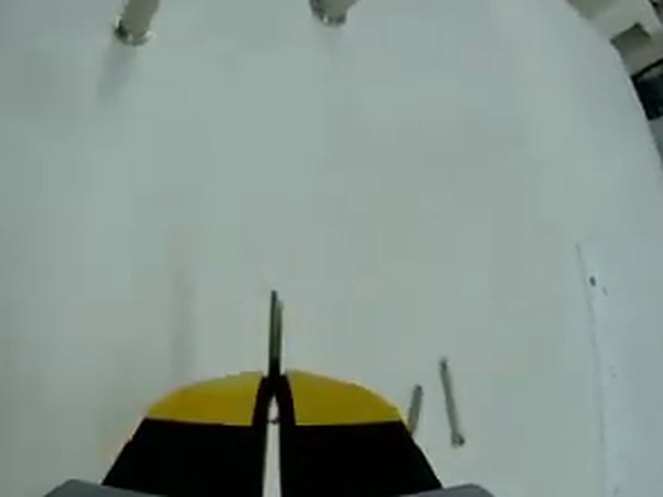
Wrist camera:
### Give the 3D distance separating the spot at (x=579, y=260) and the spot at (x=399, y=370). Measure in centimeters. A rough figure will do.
26 cm

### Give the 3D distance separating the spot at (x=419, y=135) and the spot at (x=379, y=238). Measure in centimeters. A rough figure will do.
9 cm

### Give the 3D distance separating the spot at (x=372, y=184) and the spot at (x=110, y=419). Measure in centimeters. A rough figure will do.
18 cm

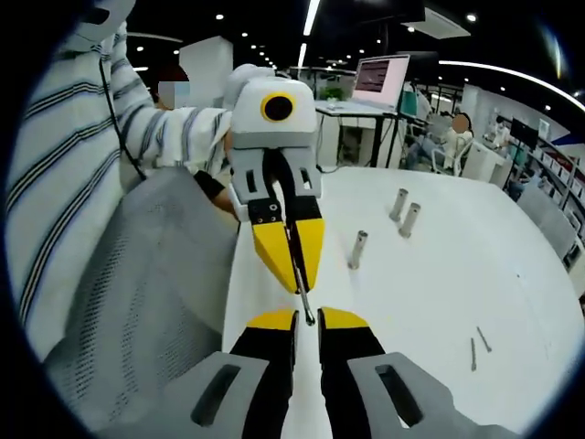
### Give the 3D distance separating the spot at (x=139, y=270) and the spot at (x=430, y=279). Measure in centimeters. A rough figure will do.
39 cm

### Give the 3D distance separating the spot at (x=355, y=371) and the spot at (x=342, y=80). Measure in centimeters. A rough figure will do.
587 cm

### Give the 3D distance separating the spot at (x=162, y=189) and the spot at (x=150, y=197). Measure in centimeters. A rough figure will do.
2 cm

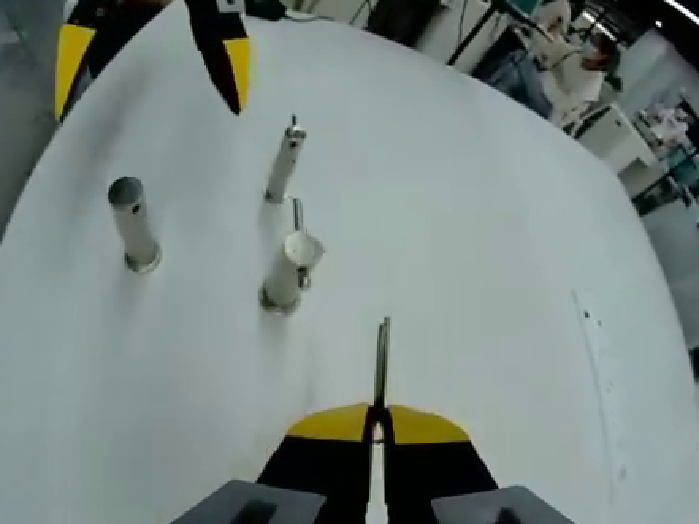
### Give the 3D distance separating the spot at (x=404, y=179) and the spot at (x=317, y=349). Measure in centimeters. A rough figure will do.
19 cm

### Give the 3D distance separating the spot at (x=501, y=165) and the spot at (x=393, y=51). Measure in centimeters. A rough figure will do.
26 cm

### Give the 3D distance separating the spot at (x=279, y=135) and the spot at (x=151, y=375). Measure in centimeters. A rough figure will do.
22 cm

